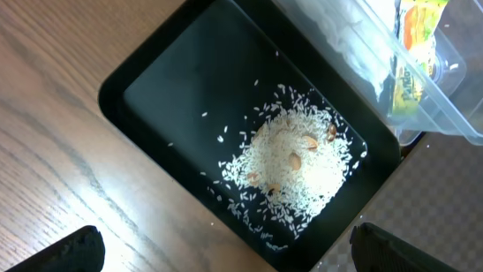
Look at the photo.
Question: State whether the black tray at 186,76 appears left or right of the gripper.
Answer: left

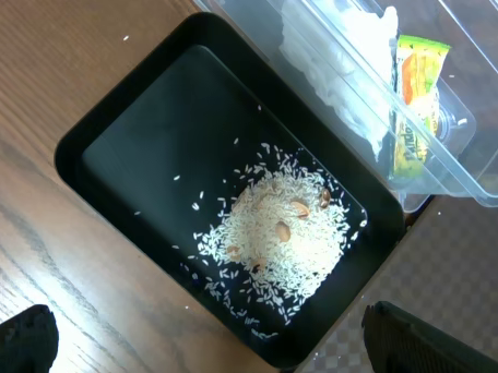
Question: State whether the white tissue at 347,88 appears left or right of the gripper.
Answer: right

